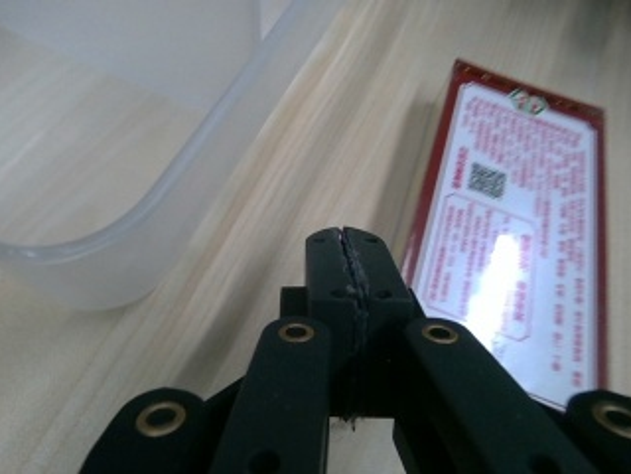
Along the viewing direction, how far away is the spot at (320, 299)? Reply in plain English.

Measured from the camera, the spot at (320, 299) is 0.077 m away.

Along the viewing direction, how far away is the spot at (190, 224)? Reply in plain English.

Measured from the camera, the spot at (190, 224) is 0.133 m away.

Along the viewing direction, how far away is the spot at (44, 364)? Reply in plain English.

Measured from the camera, the spot at (44, 364) is 0.115 m away.

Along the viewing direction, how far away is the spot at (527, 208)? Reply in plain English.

Measured from the camera, the spot at (527, 208) is 0.133 m away.

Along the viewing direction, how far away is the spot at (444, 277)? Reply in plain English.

Measured from the camera, the spot at (444, 277) is 0.118 m away.

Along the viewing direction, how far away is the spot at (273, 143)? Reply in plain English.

Measured from the camera, the spot at (273, 143) is 0.162 m away.

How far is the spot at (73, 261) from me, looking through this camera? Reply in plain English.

The camera is separated from the spot at (73, 261) by 0.078 m.

